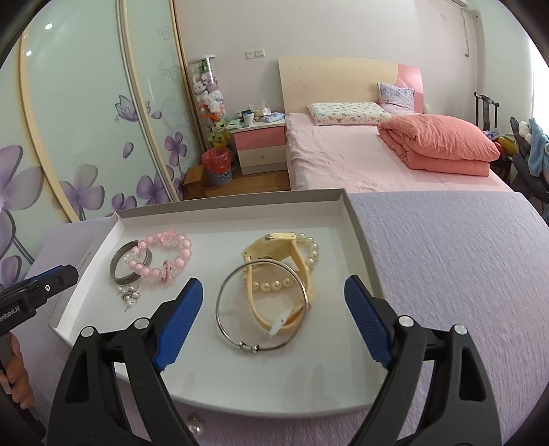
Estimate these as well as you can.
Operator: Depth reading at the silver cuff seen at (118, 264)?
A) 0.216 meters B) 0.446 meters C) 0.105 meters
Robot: A)
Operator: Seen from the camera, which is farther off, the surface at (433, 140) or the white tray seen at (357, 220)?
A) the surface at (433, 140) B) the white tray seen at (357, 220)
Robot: A)
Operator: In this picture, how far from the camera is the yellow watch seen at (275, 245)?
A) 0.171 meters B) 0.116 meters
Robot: A)
